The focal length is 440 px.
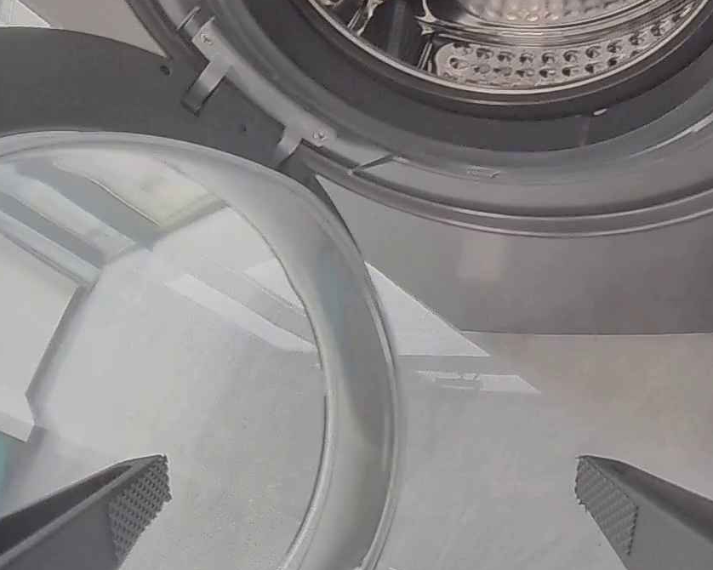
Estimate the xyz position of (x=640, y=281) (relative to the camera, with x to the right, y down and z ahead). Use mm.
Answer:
(257, 1, 358)

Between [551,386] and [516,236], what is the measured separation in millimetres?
263

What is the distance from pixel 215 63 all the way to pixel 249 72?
1.00 inches

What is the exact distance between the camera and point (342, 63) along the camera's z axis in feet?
0.976

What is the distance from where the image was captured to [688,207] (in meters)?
0.257

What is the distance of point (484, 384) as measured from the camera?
0.604 meters

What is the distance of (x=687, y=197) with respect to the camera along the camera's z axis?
25.2cm

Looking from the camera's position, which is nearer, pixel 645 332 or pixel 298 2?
pixel 298 2

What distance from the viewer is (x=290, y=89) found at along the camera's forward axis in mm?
285

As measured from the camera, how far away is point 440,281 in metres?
0.502

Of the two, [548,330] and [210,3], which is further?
[548,330]

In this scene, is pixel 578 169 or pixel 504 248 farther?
pixel 504 248

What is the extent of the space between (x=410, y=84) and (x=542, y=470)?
1.489 ft

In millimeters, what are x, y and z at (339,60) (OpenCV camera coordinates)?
(-13, -162, 295)

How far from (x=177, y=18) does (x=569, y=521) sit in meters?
0.605

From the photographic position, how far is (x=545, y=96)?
29.6 cm

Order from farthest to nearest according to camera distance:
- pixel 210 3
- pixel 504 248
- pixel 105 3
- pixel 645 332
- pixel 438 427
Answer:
pixel 438 427 → pixel 645 332 → pixel 504 248 → pixel 105 3 → pixel 210 3

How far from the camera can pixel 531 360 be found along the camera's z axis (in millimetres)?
571

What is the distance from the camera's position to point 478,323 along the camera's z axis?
23.58 inches

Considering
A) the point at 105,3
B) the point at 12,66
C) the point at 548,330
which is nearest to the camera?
the point at 12,66

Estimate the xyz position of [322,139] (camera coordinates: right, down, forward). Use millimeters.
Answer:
(-27, -113, 333)

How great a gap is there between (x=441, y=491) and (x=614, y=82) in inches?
20.68

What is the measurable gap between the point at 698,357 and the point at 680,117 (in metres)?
0.344
